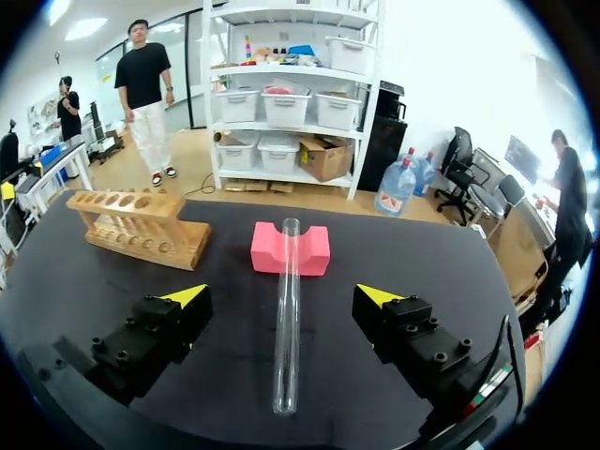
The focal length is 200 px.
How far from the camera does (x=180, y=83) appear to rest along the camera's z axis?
2.513 metres

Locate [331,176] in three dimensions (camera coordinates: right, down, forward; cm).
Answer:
(33.9, -32.6, 150.0)

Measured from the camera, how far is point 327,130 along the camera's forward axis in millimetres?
1224

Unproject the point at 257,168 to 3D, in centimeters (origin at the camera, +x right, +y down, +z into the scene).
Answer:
(-24.7, -40.5, 155.3)

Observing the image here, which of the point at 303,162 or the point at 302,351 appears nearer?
the point at 302,351

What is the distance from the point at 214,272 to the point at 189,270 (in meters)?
0.031

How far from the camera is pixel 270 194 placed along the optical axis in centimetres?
160.6

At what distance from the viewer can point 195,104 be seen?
2.771 metres

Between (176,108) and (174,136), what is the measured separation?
699 mm

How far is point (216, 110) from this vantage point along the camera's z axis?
1347mm

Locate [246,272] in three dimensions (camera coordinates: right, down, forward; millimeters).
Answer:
(-47, 61, 215)

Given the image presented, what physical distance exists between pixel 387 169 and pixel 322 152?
0.545m

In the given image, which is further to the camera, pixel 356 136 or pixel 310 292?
pixel 356 136

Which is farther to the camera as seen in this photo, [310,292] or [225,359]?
[310,292]

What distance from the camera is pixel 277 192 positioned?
162.7 centimetres

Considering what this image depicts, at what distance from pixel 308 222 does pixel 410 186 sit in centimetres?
134.8

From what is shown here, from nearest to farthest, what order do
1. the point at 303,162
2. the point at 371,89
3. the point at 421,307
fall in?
1. the point at 421,307
2. the point at 371,89
3. the point at 303,162

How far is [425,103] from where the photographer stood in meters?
1.295

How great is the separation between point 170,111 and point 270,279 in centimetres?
412.7

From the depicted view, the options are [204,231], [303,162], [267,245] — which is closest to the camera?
[267,245]

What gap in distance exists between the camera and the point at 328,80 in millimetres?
1362

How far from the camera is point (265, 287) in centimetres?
20.2

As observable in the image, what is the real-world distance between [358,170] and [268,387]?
1516 millimetres
